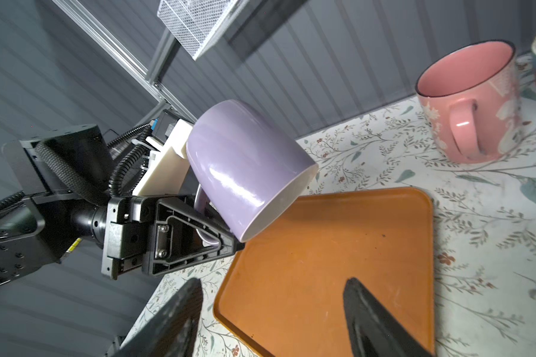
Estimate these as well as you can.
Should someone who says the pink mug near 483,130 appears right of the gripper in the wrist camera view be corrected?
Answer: no
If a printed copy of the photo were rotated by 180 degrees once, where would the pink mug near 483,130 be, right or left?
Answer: left
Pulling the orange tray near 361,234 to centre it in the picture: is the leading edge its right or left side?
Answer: left
